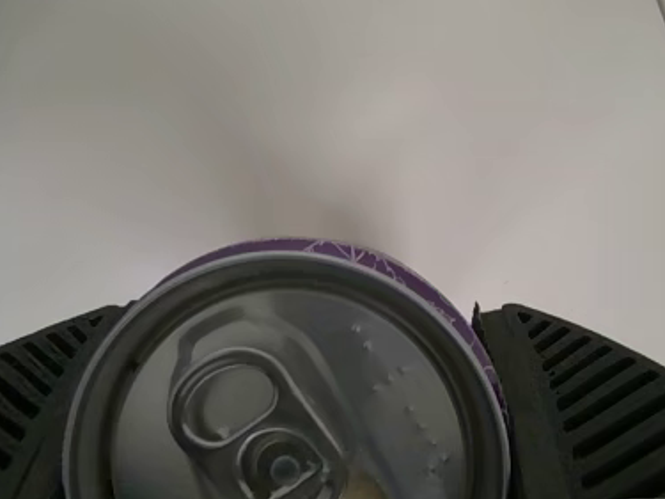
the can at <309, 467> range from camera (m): 0.08
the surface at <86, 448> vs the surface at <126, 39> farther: surface at <126, 39>
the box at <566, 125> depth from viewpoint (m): Not in the image
